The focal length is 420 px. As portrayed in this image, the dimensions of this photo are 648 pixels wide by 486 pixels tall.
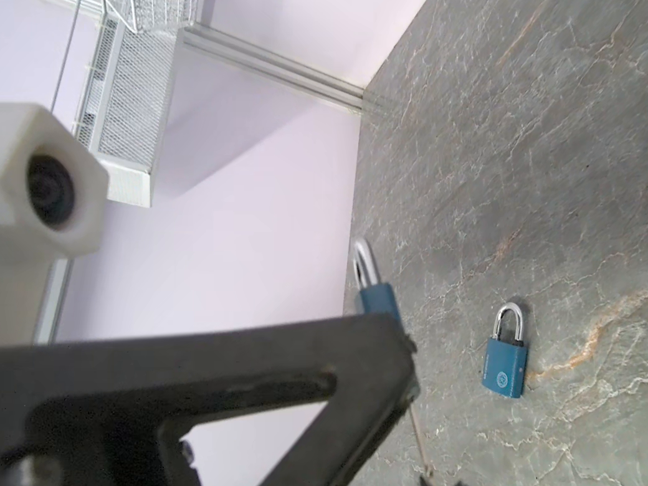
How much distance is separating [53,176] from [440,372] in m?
0.329

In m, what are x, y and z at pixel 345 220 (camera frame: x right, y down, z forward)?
(0.047, -0.037, 0.789)

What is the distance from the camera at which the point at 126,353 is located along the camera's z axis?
90 millimetres

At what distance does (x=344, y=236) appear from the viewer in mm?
782

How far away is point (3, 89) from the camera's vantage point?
2.342 ft

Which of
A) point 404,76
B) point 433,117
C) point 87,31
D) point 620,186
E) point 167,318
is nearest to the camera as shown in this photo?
point 620,186

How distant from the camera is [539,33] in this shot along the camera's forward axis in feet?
1.047

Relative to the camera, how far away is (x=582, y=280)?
0.763ft

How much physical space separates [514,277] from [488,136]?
0.443ft

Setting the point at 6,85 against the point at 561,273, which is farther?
the point at 6,85

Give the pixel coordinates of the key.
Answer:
(422,443)

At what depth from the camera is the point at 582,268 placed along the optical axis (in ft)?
0.769

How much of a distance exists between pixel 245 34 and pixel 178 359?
2.581 feet

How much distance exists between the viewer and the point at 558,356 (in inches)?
9.48

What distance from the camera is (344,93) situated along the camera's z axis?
834mm

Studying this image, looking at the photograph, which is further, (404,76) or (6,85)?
(6,85)

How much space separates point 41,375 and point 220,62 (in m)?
0.797

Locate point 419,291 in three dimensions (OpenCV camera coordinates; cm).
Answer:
(10.7, 5.0, 44.9)
